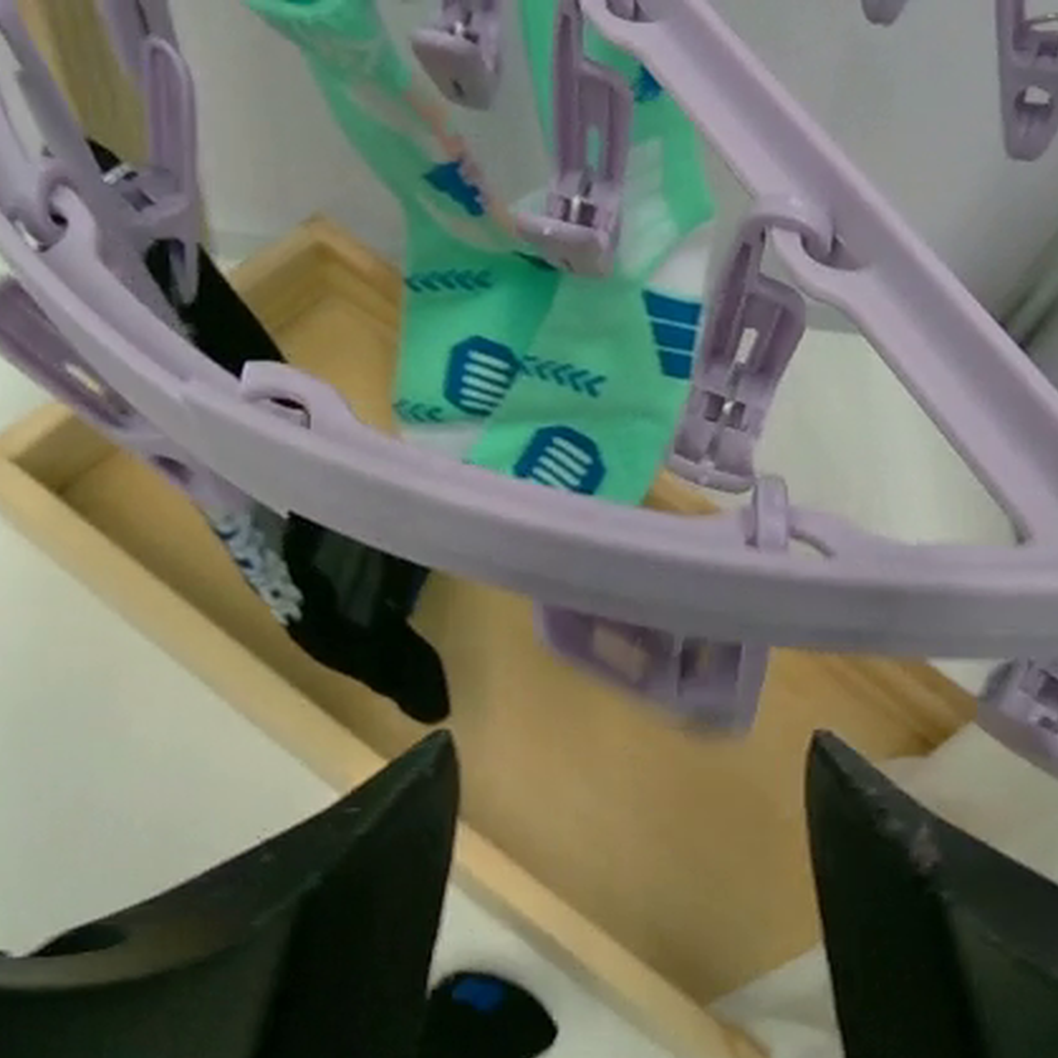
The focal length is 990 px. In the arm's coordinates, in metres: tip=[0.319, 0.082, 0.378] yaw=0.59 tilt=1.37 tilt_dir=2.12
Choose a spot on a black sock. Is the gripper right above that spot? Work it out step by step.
Black sock: pixel (488, 1028)
Going straight down, the gripper lands at: (479, 1013)
Gap right in the image ≈ 0.005 m
Gap up in the image ≈ -0.007 m
Image right, in the arm's axes = (cos(yaw), sin(yaw)) = (cos(0.59), sin(0.59)) = (0.831, 0.556)
Image up, in the arm's axes = (-sin(yaw), cos(yaw)) = (-0.556, 0.831)
Move = gap right · image right + gap up · image up = 0.005 · (0.831, 0.556) + (-0.007) · (-0.556, 0.831) = (0.008, -0.003) m
New position = tip + move = (0.319, 0.082) + (0.008, -0.003) = (0.327, 0.079) m
Length of the move = √(0.008² + (-0.003)²) = 0.009 m
Lined up (within 0.02 m)? 0.009 < 0.02, so yes
